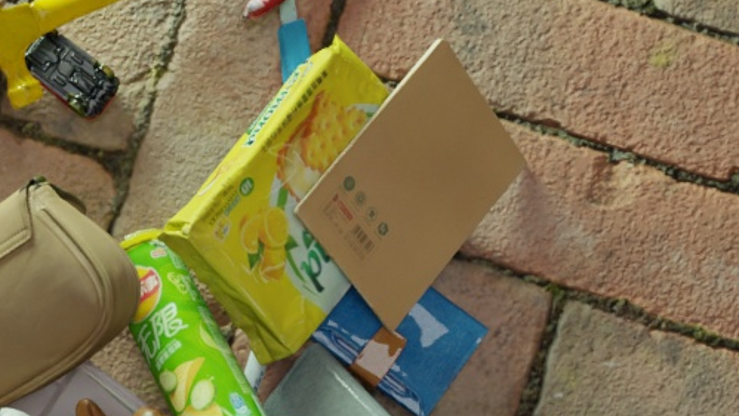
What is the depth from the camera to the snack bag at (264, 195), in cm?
113.8
